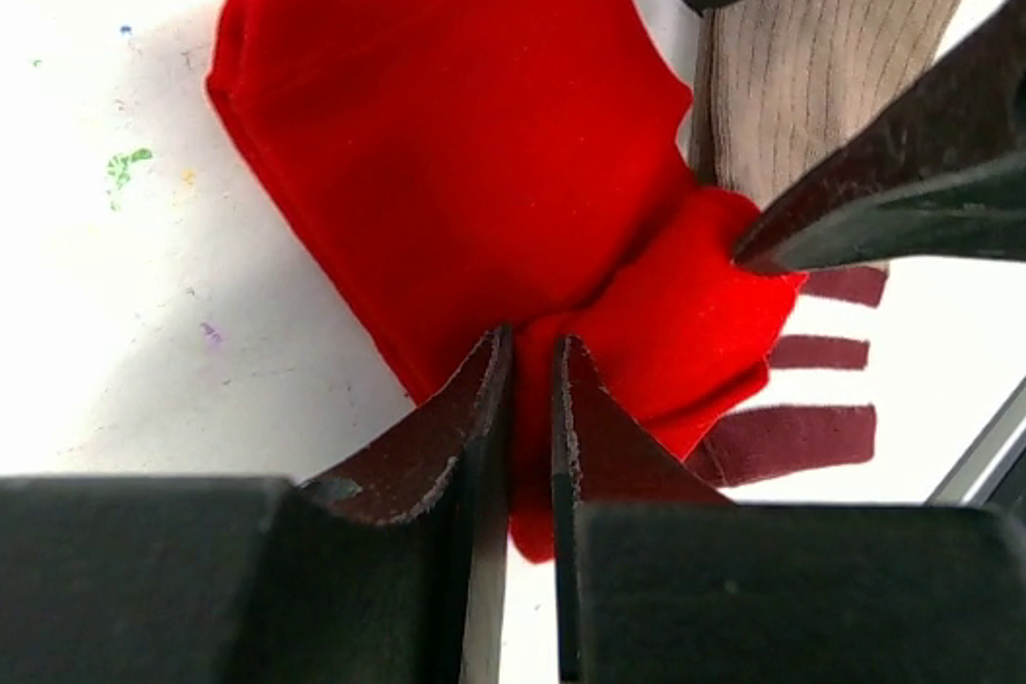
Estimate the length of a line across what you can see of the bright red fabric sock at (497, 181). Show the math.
True span ≈ 7.9 cm
Opposite edges: (329, 274), (678, 82)
Apparent span = √((678 - 329)² + (274 - 82)²) = 398 px
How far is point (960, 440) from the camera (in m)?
0.28
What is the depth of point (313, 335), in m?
0.14
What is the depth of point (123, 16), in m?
0.12
